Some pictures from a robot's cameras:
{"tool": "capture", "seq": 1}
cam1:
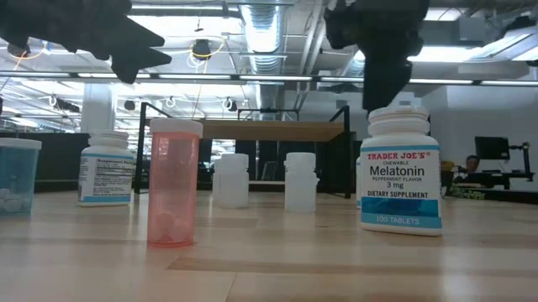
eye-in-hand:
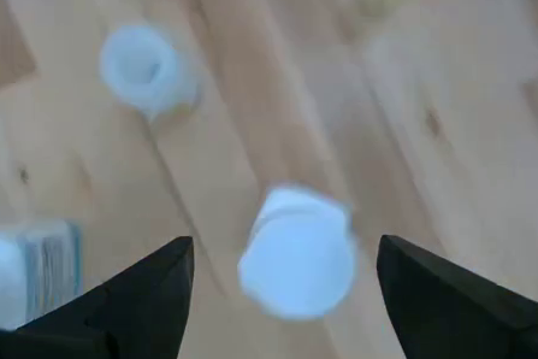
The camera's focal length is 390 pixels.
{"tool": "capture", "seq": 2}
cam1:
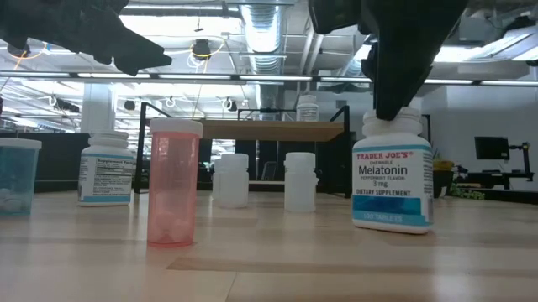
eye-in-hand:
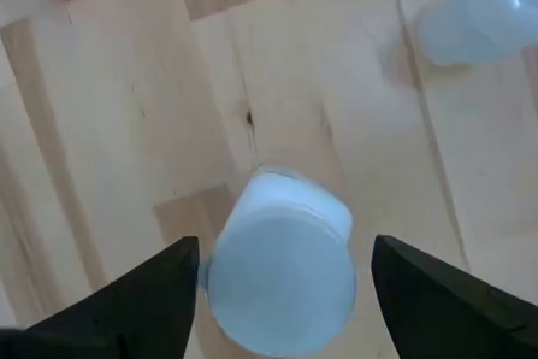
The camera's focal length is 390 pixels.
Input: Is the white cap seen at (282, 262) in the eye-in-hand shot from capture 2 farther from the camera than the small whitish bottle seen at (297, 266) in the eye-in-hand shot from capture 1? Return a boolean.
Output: false
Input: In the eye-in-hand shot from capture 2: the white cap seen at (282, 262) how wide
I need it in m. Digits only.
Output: 0.038
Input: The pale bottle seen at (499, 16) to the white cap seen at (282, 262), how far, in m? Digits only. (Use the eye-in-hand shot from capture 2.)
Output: 0.097
